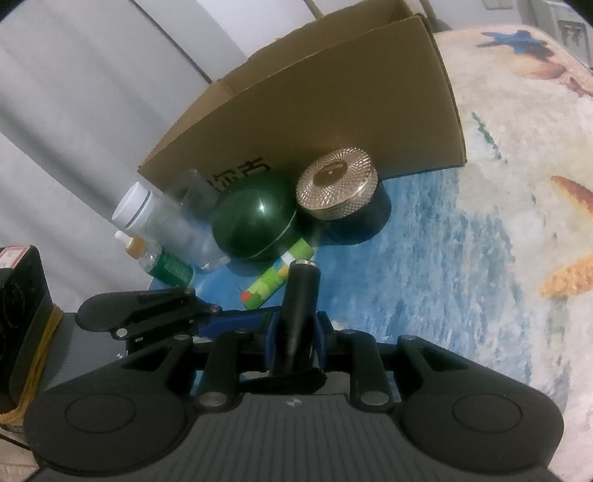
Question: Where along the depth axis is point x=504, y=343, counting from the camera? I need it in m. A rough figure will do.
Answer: Looks like 0.10 m.

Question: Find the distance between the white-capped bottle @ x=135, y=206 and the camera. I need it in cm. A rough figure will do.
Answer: Its depth is about 25 cm.

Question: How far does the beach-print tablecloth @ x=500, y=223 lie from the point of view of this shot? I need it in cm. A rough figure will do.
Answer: 14 cm from the camera.

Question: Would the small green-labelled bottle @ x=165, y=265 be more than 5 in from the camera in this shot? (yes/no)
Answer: Yes

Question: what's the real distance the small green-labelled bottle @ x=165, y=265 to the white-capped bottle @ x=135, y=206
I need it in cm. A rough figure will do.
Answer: Close to 7 cm.

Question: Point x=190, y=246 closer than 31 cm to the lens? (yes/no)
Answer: Yes

